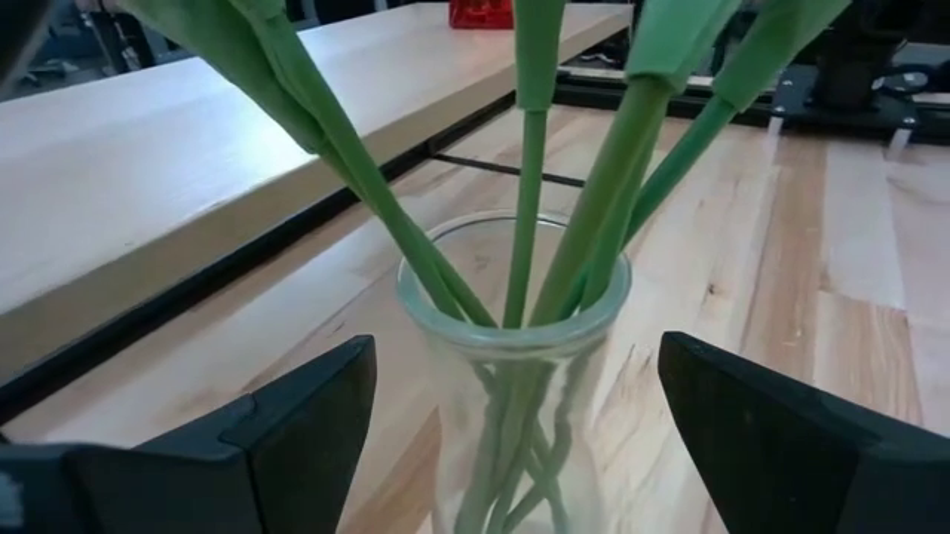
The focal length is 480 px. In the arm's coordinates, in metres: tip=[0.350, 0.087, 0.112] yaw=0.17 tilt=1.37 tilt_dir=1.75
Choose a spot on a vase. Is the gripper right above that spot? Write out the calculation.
Vase: at (515, 377)
Going straight down, the gripper lands at: (522, 354)
Offset right in the picture ≈ -0.003 m
Offset up in the picture ≈ -0.018 m
Picture right, in the arm's axes = (cos(yaw), sin(yaw)) = (cos(0.17), sin(0.17)) = (0.986, 0.169)
Picture up, in the arm's axes = (-sin(yaw), cos(yaw)) = (-0.169, 0.986)
Move = offset right × picture right + offset up × picture up = -0.003 × (0.986, 0.169) + (-0.018) × (-0.169, 0.986) = (0.000, -0.018) m
Goal = tip + move = (0.350, 0.087) + (0.000, -0.018) = (0.350, 0.069) m
Length of the move = √(0.000² + (-0.018)²) = 0.018 m
Lined up (within 0.02 m)? 0.018 < 0.02, so yes
